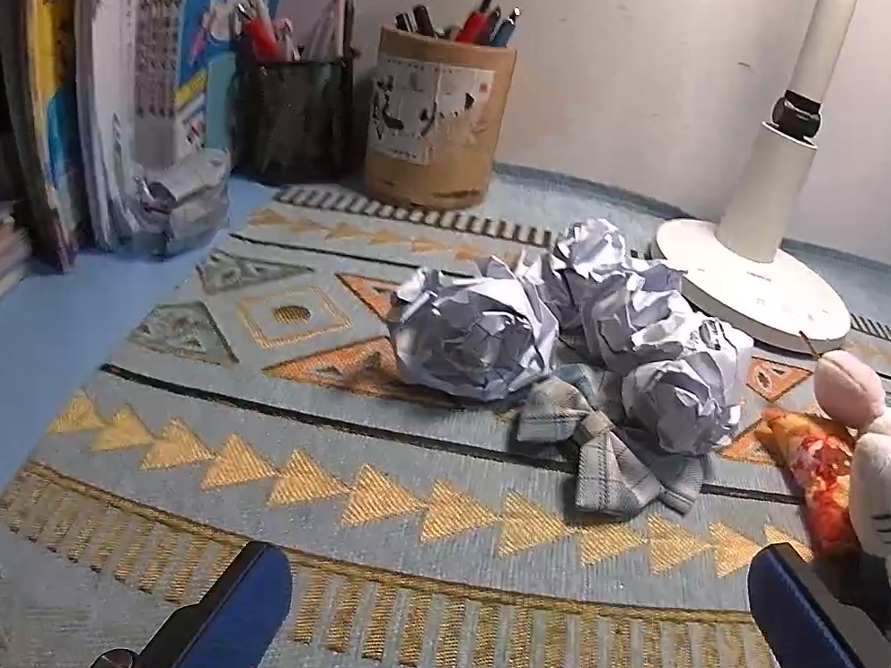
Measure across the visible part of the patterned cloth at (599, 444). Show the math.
Actual size ≈ 6.7 cm
Opposite edges: (535, 385), (659, 499)
Size in the image = sqrt((659 - 535)^2 + (499 - 385)^2) = 168 px
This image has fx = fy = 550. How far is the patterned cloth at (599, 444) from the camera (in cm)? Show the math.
Distance from the camera = focal length * actual size / size in the image = 550 * 6.7 / 168 = 21.9 cm
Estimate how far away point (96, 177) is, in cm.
23.5
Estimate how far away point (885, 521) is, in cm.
16.0
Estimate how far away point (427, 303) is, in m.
0.206
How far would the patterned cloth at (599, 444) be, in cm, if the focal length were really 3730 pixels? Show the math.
Distance from the camera = focal length * actual size / size in the image = 3730 * 6.7 / 168 = 148.8 cm
